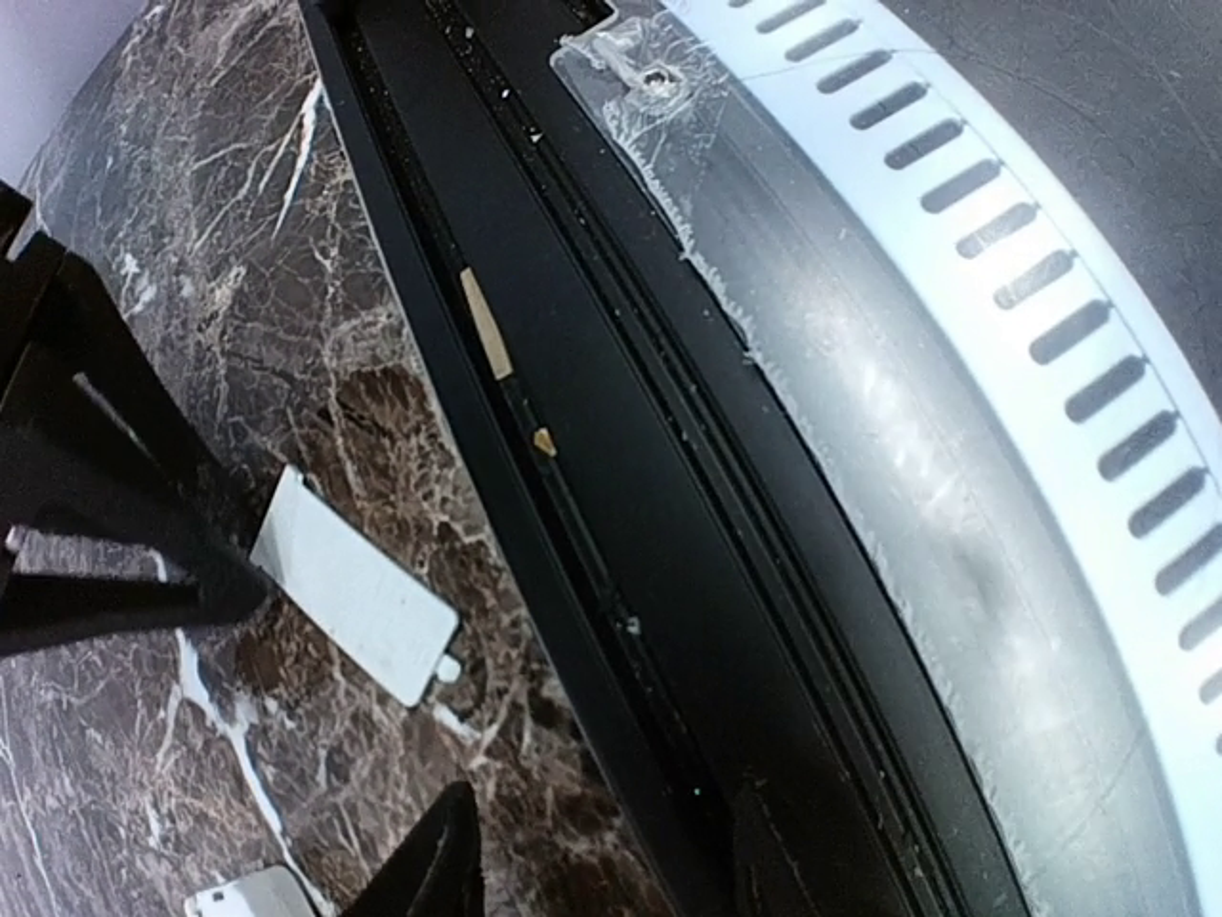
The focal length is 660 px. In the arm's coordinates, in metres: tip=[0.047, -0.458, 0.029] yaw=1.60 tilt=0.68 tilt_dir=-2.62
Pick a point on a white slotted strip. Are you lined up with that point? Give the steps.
White slotted strip: pixel (1093, 507)
Spot straight below the gripper: (643, 778)
Gap right in the picture ≈ 0.078 m
Gap up in the picture ≈ 0.043 m
Picture right, in the arm's axes = (cos(yaw), sin(yaw)) = (cos(1.60), sin(1.60)) = (-0.029, 1.000)
Picture up, in the arm's axes = (-sin(yaw), cos(yaw)) = (-1.000, -0.029)
Move = gap right * picture right + gap up * picture up = 0.078 * (-0.029, 1.000) + 0.043 * (-1.000, -0.029) = (-0.045, 0.077) m
New position = tip + move = (0.047, -0.458) + (-0.045, 0.077) = (0.002, -0.381) m
Distance to move = sqrt((-0.045)^2 + 0.077^2) = 0.089 m
Lined up (within 0.02 m)? 0.089 >= 0.02, so no
